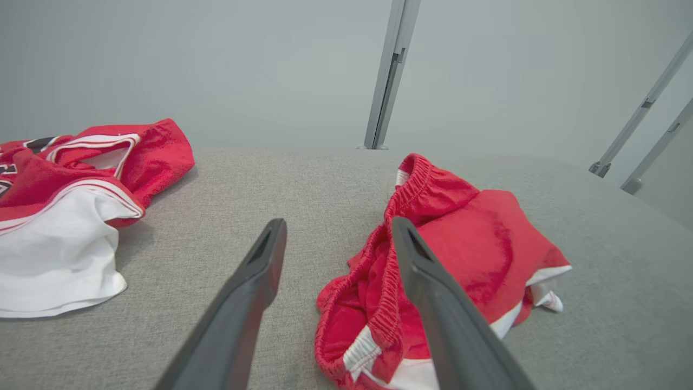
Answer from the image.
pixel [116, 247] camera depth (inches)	8.0
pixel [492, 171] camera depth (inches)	18.2
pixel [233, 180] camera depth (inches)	12.9
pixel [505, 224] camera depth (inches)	8.4
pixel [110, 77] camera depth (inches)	21.2
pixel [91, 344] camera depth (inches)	6.4
